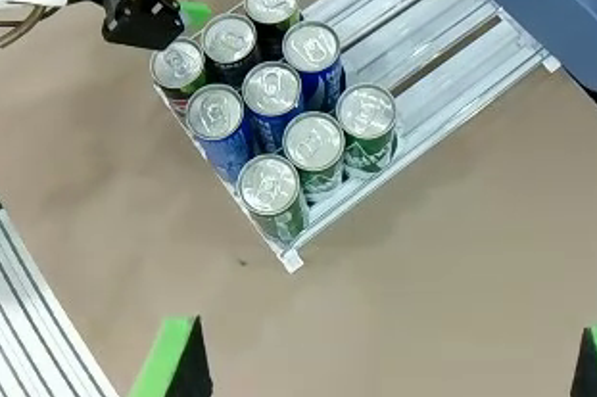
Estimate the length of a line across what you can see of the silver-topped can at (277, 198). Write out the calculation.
Real span ≈ 4.6 cm
Endpoints: (251, 214), (299, 186)
Span in the image = sqrt((299 - 251)^2 + (214 - 186)^2) = 56 px
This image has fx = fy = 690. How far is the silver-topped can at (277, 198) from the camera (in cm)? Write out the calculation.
Depth = focal length * real span / span in the image = 690 * 4.6 / 56 = 56.7 cm
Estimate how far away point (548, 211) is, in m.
0.709
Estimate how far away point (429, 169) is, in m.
0.719
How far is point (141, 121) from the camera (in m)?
0.728
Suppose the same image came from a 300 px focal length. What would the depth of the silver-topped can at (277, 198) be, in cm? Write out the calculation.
Depth = focal length * real span / span in the image = 300 * 4.6 / 56 = 24.6 cm
